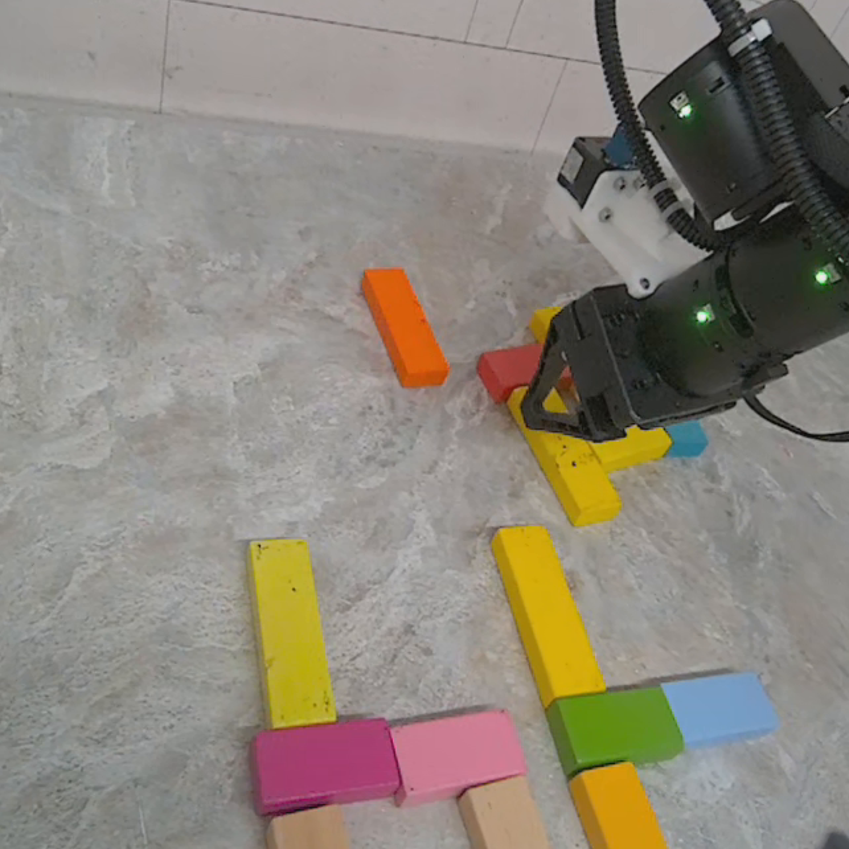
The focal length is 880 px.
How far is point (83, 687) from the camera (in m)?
0.370
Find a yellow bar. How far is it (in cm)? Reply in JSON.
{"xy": [279, 558], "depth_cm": 42.6}
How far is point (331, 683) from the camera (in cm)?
40.5
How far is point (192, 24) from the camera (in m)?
0.629
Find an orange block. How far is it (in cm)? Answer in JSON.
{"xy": [411, 344], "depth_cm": 54.6}
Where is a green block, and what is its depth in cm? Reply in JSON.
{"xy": [606, 729], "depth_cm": 41.5}
